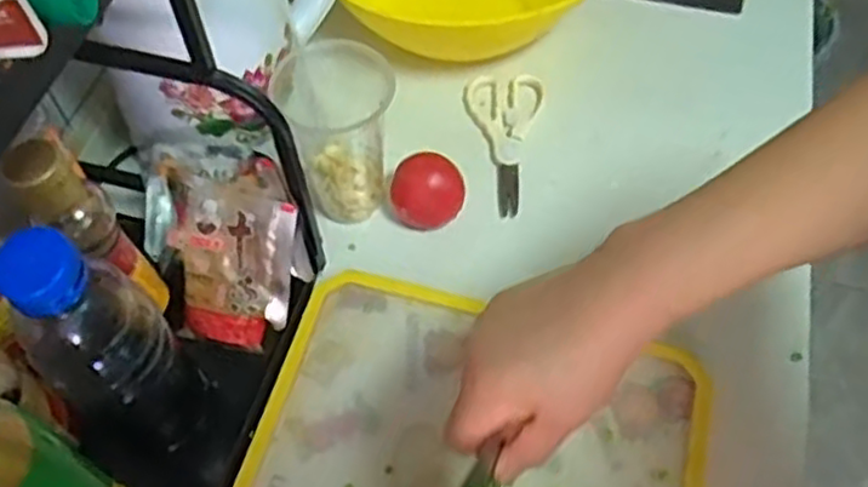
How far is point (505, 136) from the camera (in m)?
0.685
